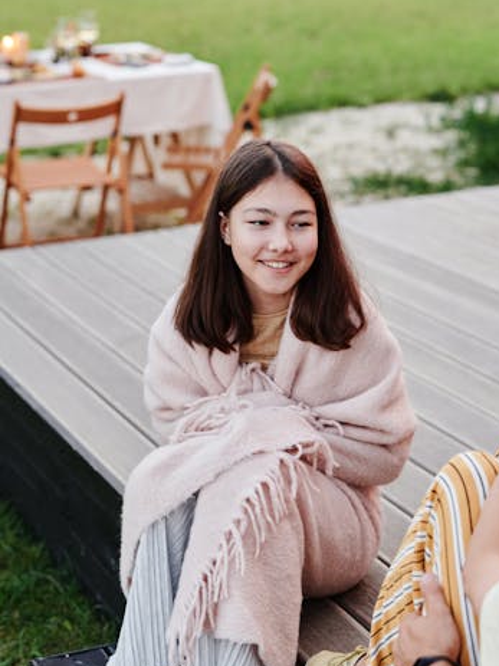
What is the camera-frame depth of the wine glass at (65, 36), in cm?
658.6
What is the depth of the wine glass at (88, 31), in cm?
676.2
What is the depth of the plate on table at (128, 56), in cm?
666.8
